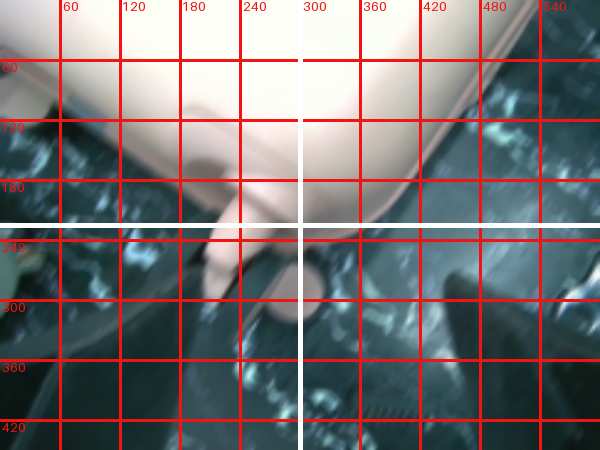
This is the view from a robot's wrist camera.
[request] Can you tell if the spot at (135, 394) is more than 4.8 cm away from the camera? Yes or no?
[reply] Yes
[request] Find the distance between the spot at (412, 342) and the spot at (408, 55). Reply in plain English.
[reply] My estimate is 27.0 cm.
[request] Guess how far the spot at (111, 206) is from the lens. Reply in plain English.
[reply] Around 40.1 cm.
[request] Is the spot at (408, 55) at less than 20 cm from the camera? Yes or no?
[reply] Yes
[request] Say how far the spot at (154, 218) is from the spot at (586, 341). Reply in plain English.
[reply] Close to 37.4 cm.
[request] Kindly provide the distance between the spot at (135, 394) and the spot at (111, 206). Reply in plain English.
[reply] Best guess: 33.6 cm.
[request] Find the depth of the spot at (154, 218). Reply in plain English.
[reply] The depth is 39.5 cm.
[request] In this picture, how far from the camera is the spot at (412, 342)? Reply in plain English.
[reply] It's roughly 35.9 cm from the lens.
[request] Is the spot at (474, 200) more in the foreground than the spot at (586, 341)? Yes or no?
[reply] No
